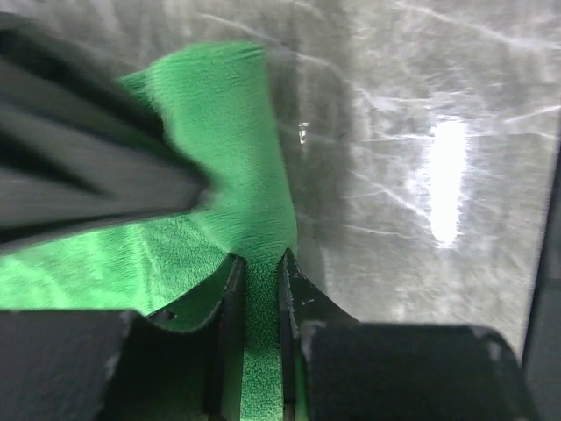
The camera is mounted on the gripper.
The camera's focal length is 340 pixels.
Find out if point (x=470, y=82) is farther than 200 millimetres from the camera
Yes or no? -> No.
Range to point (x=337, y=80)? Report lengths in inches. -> 5.3 inches.
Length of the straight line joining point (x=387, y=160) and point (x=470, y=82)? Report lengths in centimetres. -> 4.0 centimetres.
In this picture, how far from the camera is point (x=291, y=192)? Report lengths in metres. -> 0.155 metres.
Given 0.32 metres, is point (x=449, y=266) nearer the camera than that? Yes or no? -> Yes.
